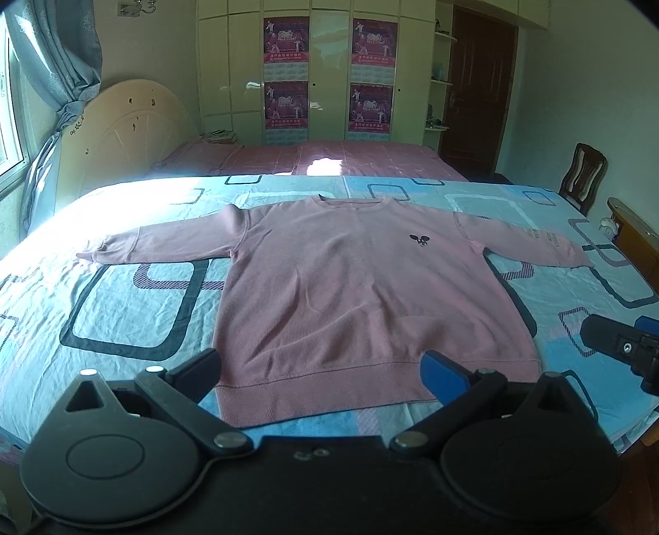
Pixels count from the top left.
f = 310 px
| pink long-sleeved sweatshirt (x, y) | column 354, row 284 |
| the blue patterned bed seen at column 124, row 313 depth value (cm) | 43.0 |
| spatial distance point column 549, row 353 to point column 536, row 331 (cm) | 4.8 |
